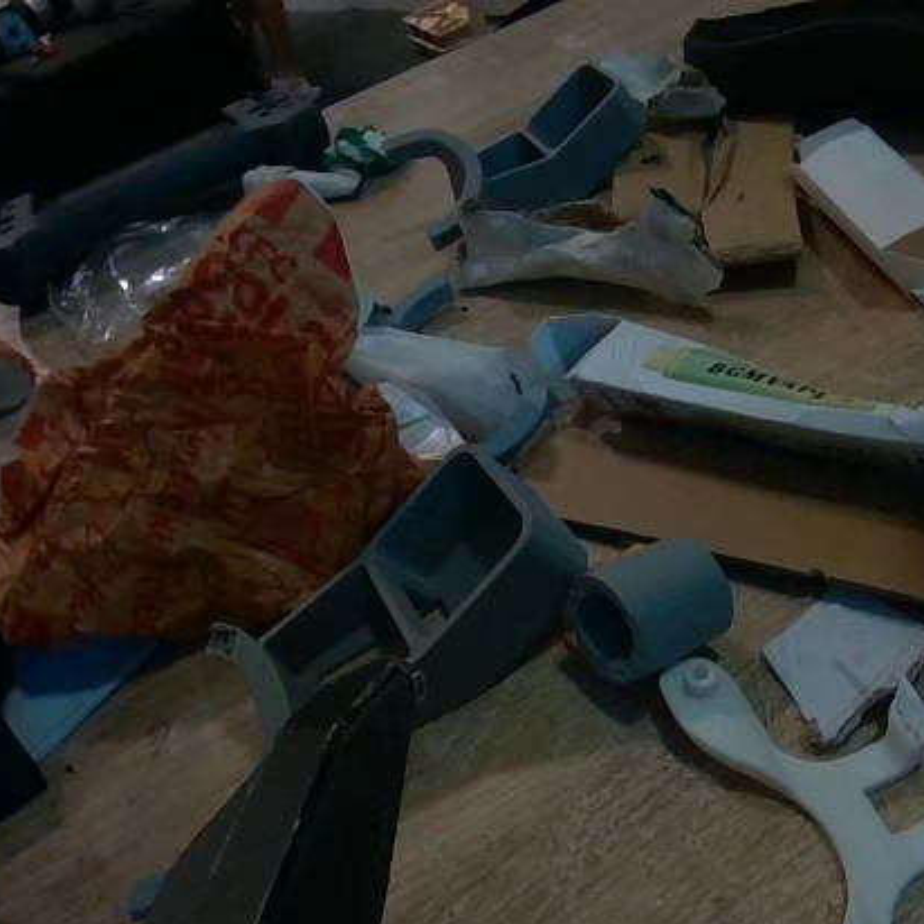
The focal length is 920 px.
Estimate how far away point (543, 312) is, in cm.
36.4
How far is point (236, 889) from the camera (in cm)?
6.6
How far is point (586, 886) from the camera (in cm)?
20.0
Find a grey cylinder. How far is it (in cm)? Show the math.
Pixel: (647, 608)
Endpoints: (575, 647), (721, 568)
Size in pixels = √((721 − 575)² + (647 − 568)²) = 166 px
Real size ≈ 4.1 cm
Distance from the camera = focal length × real size / size in pixels = 920 × 4.1 / 166 = 22.7 cm
